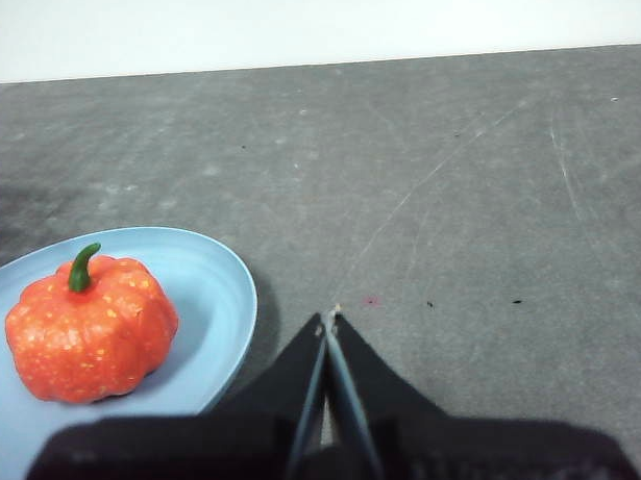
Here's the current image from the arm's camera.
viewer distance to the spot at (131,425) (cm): 6
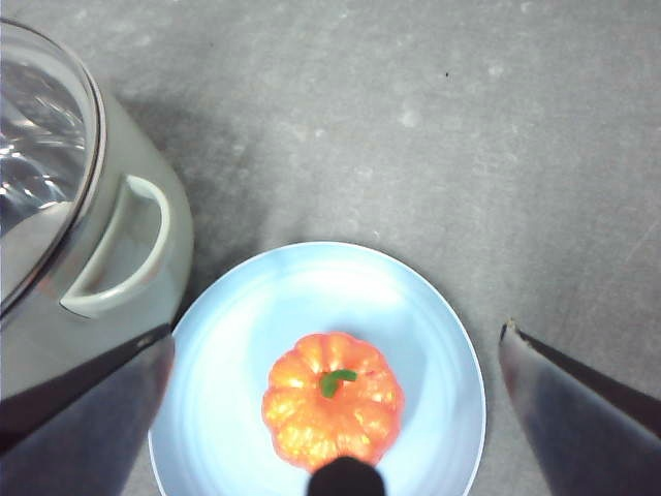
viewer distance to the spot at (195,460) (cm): 28
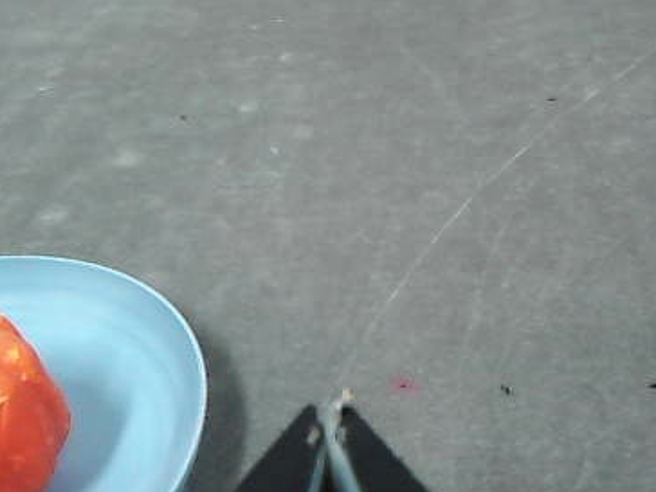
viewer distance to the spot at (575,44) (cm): 55
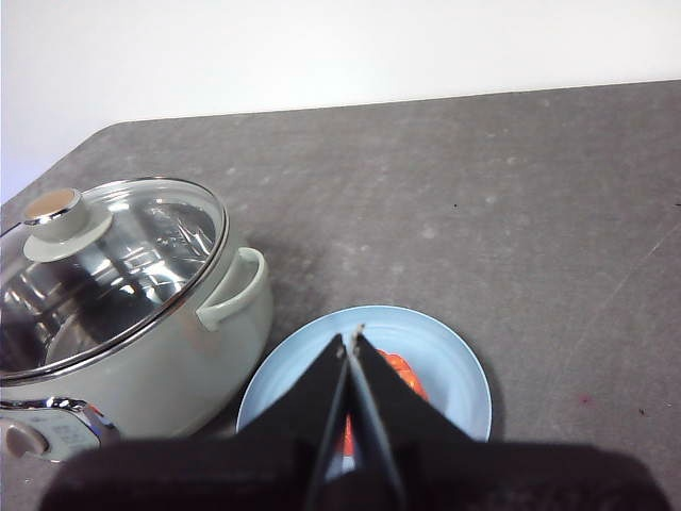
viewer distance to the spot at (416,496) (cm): 6
